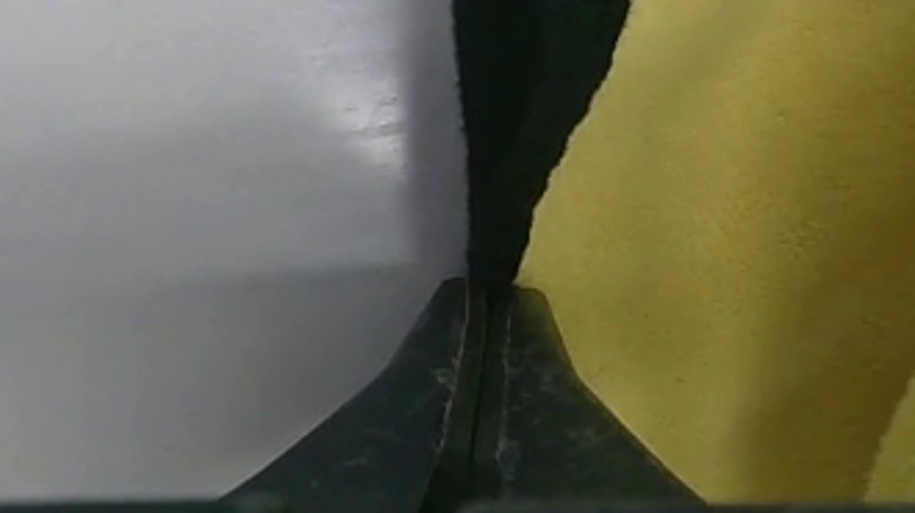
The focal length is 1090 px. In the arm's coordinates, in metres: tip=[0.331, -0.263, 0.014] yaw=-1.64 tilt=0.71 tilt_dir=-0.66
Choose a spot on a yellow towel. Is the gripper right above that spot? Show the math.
Yellow towel: at (902, 101)
Where the gripper would land: (490, 299)
Offset right in the image ~ 0.058 m
Offset up in the image ~ 0.025 m
Image right, in the arm's axes = (cos(yaw), sin(yaw)) = (cos(-1.64), sin(-1.64)) = (-0.069, -0.998)
Image up, in the arm's axes = (-sin(yaw), cos(yaw)) = (0.998, -0.069)
Move = offset right * image right + offset up * image up = 0.058 * (-0.069, -0.998) + 0.025 * (0.998, -0.069) = (0.021, -0.060) m
New position = tip + move = (0.331, -0.263) + (0.021, -0.060) = (0.352, -0.323) m
Length of the move = sqrt(0.021**2 + (-0.060)**2) = 0.064 m
Lined up (within 0.02 m)? 0.064 >= 0.02, so no
